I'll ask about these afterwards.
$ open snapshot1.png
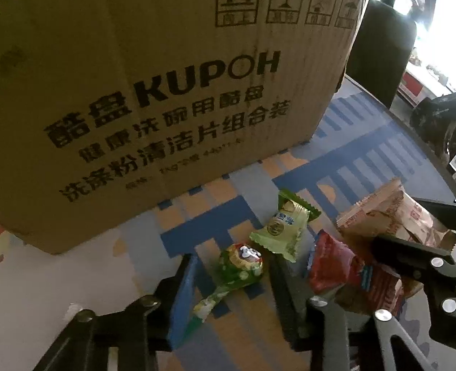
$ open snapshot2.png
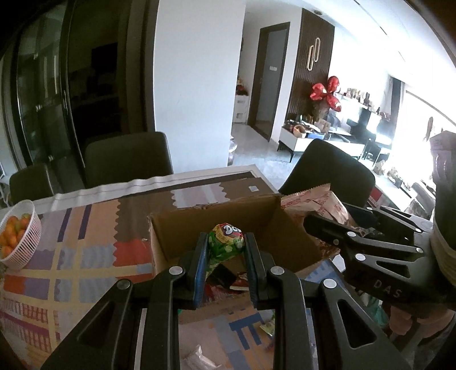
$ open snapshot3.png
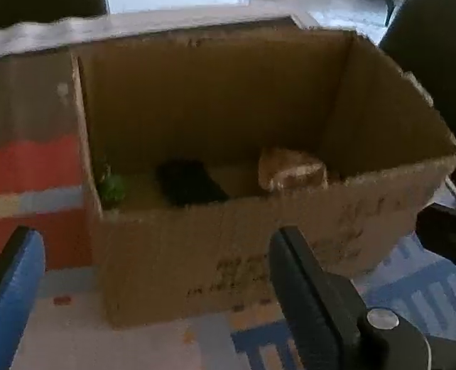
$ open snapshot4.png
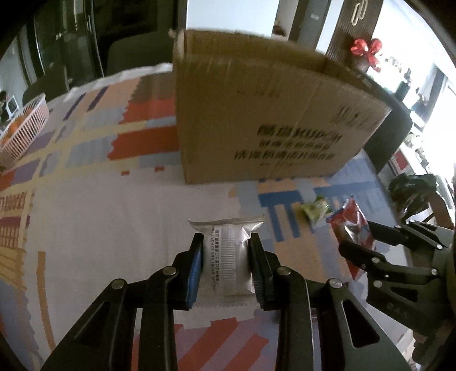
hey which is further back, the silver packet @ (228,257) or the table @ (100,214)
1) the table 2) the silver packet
1) the table
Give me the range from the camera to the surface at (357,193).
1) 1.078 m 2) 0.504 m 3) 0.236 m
3) 0.236 m
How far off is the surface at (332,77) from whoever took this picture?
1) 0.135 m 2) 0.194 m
2) 0.194 m
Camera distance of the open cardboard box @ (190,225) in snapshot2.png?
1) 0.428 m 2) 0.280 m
2) 0.280 m
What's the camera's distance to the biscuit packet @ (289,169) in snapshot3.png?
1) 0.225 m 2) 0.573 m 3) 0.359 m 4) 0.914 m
3) 0.359 m
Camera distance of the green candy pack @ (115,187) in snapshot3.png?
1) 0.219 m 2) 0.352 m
2) 0.352 m
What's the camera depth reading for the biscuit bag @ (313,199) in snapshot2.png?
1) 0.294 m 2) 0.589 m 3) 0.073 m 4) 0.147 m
4) 0.147 m
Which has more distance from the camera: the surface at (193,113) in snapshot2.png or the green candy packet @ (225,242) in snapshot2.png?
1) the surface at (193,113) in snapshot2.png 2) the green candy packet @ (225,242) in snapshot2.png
1) the surface at (193,113) in snapshot2.png
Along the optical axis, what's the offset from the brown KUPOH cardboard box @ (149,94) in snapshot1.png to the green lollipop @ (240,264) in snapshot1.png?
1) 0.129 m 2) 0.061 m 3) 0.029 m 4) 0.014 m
3) 0.029 m
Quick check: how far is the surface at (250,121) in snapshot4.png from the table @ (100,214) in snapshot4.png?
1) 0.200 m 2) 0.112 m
1) 0.200 m
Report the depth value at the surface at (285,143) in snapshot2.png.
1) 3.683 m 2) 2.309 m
2) 2.309 m
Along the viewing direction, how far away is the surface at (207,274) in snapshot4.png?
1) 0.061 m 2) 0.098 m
2) 0.098 m
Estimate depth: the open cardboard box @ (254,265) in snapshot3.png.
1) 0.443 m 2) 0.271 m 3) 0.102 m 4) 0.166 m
2) 0.271 m
